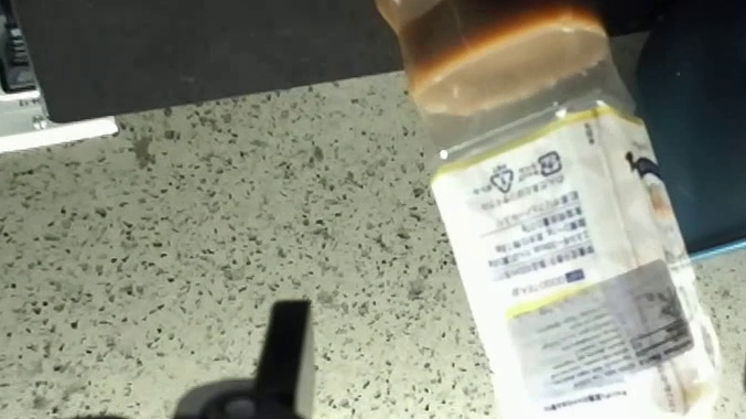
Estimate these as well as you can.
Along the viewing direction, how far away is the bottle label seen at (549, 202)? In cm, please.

I'd estimate 22.1 centimeters.

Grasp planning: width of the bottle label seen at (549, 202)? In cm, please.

5.9 centimeters, roughly.

